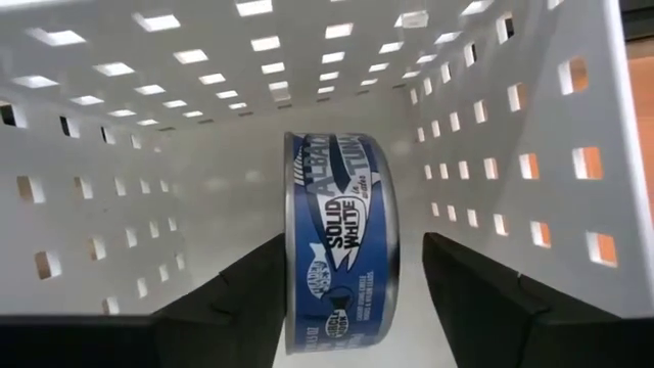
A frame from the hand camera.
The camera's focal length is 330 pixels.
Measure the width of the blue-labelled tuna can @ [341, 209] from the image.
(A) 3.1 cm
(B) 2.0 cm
A
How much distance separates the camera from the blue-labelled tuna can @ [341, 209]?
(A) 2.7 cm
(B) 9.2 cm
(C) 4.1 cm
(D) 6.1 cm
B
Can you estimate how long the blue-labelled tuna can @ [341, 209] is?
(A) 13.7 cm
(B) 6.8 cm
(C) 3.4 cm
B
